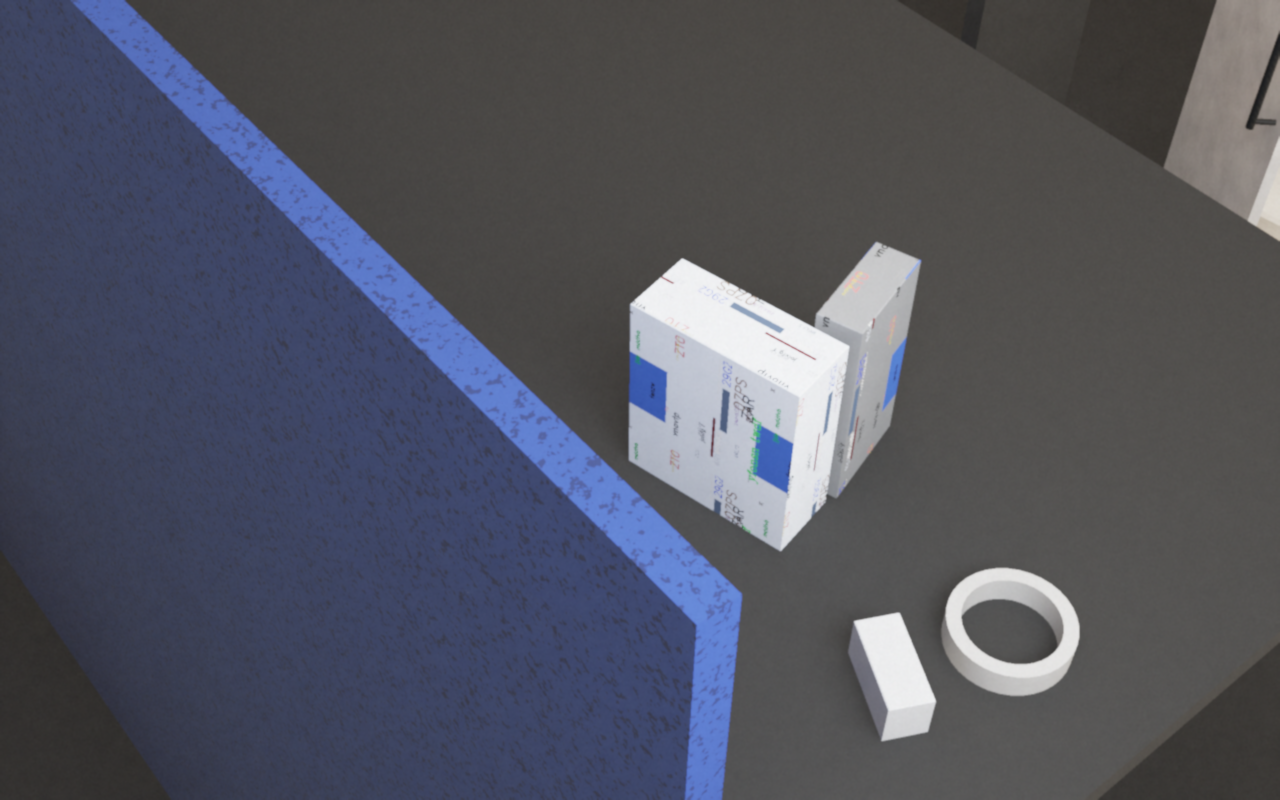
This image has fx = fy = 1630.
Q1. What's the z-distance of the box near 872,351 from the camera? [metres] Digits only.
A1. 1.22

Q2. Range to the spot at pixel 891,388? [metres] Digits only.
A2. 1.32

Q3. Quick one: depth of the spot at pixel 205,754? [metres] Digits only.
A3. 1.67

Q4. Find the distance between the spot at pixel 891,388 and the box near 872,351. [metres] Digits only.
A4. 0.11

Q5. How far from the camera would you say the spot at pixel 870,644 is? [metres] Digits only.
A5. 1.17

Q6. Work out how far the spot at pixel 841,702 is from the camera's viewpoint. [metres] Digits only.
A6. 1.19

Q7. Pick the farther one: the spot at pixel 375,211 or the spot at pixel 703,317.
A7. spot at pixel 375,211

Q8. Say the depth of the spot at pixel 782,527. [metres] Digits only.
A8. 1.26

